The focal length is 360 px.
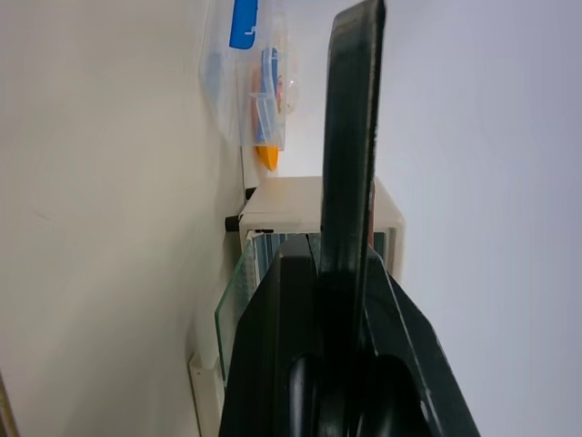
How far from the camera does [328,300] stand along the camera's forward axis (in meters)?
0.063

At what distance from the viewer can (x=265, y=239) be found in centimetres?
36.4

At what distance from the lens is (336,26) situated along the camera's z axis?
0.063 metres

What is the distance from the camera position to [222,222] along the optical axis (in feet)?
1.169
